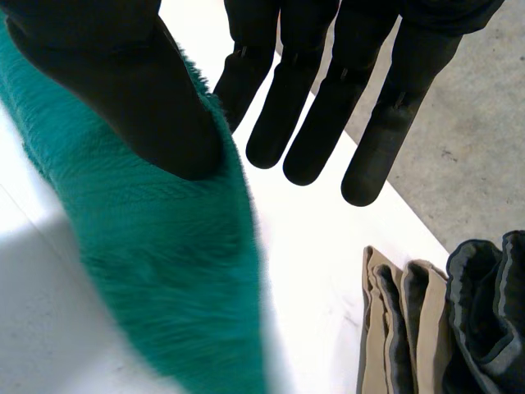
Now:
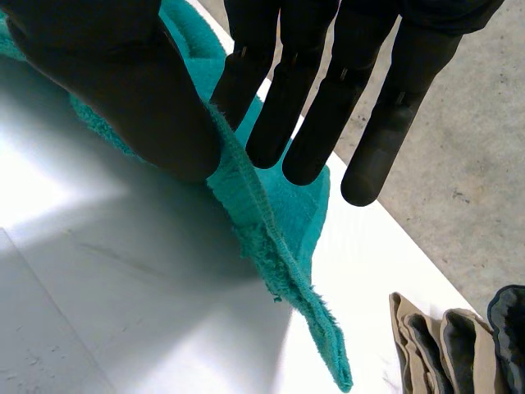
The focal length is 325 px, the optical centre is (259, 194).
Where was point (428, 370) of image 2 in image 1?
[387, 311]
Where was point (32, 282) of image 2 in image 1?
[35, 237]
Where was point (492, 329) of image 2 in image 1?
[448, 277]
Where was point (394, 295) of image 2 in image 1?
[368, 248]
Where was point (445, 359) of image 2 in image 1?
[402, 302]
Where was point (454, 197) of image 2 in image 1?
[443, 156]
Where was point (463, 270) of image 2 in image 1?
[447, 225]
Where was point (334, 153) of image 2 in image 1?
hidden
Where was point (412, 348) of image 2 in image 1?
[376, 293]
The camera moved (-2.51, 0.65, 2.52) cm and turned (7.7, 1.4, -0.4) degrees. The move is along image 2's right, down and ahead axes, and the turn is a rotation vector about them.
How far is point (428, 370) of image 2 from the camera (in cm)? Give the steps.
Match in image 1: (387, 311)
Lens distortion: small
With the camera's turn undone = (387, 311) rotated by (-7.7, -1.4, 0.4) degrees = (384, 363)
Disparity in x = 384 − 428 = -44 px
Pixels from centre = 384 − 259 = 125 px
Depth = (focal length × move right − pixels from centre × move ahead) ÷ disparity = (325 × (-2.51) − 125 × 2.52) ÷ (-44) = (-815.75 − 315) ÷ (-44) = -1130.75 ÷ (-44) = 25.7 cm
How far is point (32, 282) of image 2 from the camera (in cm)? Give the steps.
Match in image 1: (35, 237)
Lens distortion: small
With the camera's turn undone = (35, 237) rotated by (-7.7, -1.4, 0.4) degrees = (16, 282)
Disparity in x = 16 − 32 = -16 px
Pixels from centre = 16 − 259 = -243 px
Depth = (focal length × move right − pixels from centre × move ahead) ÷ disparity = (325 × (-2.51) − (-243) × 2.52) ÷ (-16) = (-815.75 − (-612.36)) ÷ (-16) = -203.39 ÷ (-16) = 12.7 cm
